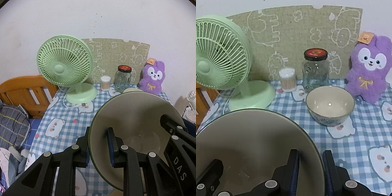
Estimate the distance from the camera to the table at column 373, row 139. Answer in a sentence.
Seen from the camera, the table at column 373, row 139 lies at a depth of 13.8 in.
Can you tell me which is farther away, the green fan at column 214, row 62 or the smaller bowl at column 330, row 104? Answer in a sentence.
In terms of distance to the camera, between the green fan at column 214, row 62 and the smaller bowl at column 330, row 104 the larger belongs to the smaller bowl.
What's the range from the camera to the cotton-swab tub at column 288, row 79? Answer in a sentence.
The distance from the camera to the cotton-swab tub at column 288, row 79 comes out to 19.7 in.
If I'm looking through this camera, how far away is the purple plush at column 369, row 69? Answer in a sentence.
Measured from the camera, the purple plush at column 369, row 69 is 16.3 in away.
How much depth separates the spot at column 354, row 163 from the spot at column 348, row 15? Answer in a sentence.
The range offset of the spot at column 348, row 15 beyond the spot at column 354, row 163 is 4.0 in.
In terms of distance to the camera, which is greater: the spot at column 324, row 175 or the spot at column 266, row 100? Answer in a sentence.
When the spot at column 324, row 175 and the spot at column 266, row 100 are compared by camera distance, the farther is the spot at column 266, row 100.
